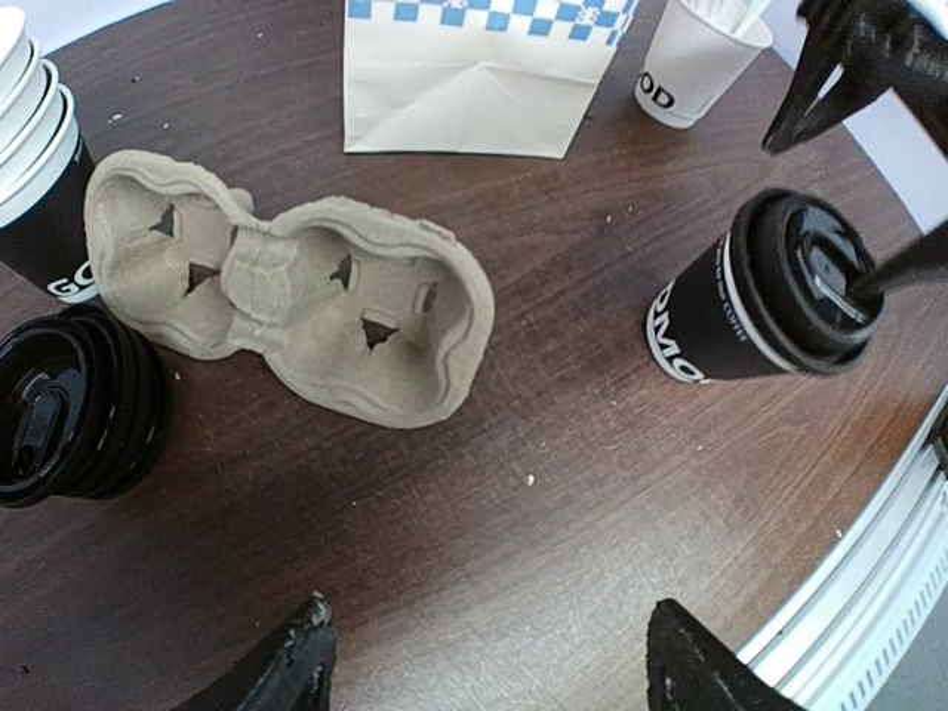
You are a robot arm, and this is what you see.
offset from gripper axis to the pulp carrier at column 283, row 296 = Left: 9.3 cm, up: 3.1 cm
